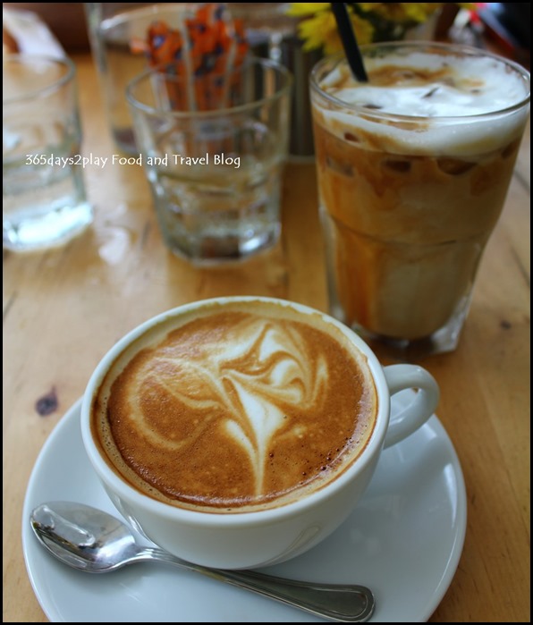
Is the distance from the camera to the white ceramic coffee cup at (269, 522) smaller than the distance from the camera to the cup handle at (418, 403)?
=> yes
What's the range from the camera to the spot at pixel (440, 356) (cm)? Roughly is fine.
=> 42
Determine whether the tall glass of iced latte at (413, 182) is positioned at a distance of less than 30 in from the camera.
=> yes
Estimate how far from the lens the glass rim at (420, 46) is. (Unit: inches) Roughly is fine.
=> 16
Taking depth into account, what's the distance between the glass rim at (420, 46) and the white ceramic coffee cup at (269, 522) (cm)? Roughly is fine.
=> 23
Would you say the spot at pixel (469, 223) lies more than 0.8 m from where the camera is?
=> no
